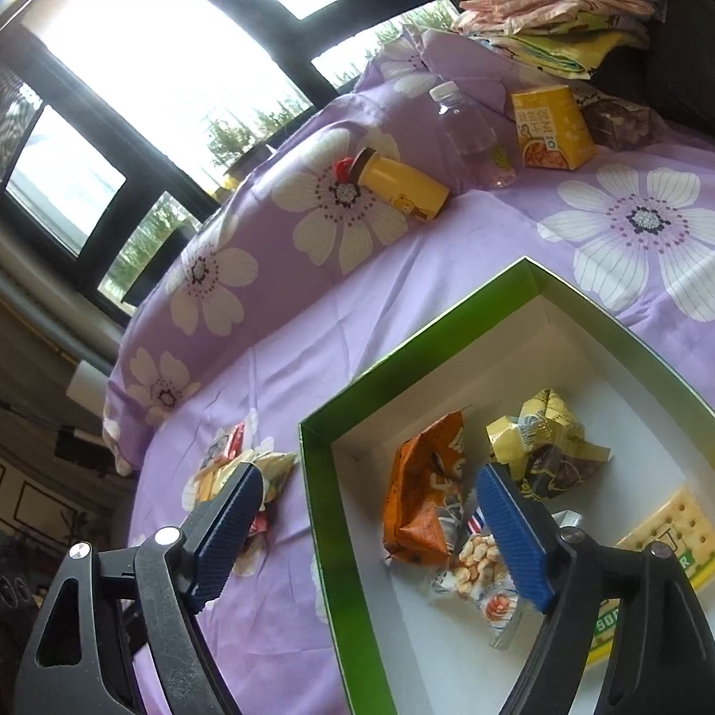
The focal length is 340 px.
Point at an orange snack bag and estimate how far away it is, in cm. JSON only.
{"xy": [423, 495], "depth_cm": 18.1}
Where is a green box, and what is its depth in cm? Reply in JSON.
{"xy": [596, 328], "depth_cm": 16.1}
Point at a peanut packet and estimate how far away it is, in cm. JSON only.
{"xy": [484, 577], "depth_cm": 13.1}
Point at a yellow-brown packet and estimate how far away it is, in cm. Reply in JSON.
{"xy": [544, 445], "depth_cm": 14.5}
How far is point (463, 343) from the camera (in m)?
0.23
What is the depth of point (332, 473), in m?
0.23
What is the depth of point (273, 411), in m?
0.41
